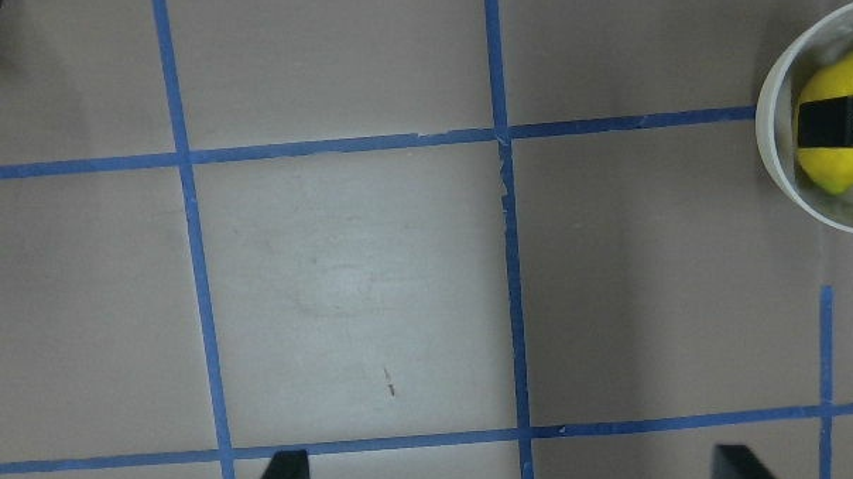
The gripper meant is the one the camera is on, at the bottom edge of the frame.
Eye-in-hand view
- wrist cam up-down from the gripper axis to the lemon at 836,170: up by 0.063 m
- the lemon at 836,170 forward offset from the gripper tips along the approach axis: 0.289 m
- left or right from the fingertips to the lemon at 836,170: right
